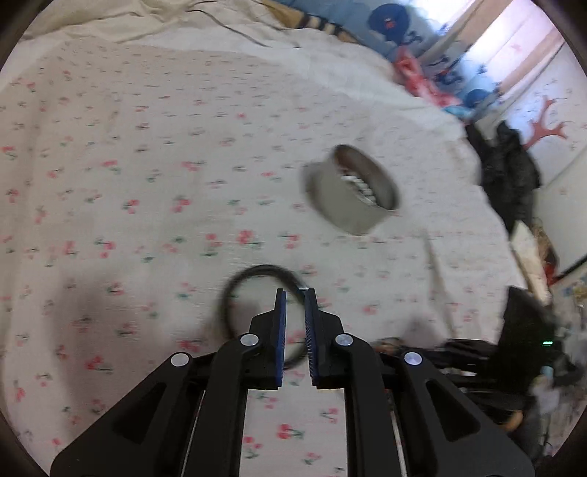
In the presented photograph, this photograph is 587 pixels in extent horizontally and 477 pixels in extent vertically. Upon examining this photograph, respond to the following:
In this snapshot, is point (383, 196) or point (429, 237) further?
point (429, 237)

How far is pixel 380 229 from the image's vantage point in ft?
0.884

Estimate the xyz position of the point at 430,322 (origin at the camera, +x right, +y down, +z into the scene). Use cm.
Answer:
(17.2, 10.3, 22.7)

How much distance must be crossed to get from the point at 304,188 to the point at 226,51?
355 millimetres

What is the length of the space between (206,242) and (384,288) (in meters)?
0.176

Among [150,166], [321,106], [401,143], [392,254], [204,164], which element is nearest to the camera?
[150,166]

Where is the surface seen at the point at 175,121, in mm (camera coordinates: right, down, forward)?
(-119, -121, 187)

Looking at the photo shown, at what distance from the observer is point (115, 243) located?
0.128 metres

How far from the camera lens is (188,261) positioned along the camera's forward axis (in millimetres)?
152

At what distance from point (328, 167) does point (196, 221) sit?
0.136 m

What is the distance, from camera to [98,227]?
123 millimetres

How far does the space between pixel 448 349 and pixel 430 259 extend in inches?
5.16

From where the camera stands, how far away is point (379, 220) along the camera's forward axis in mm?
230

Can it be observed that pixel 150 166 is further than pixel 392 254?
No

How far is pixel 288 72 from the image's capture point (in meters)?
0.378

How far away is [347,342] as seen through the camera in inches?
3.06

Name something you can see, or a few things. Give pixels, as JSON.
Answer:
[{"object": "red branch-shaped sticker", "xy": [542, 131]}]

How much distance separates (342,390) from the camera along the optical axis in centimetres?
15.1
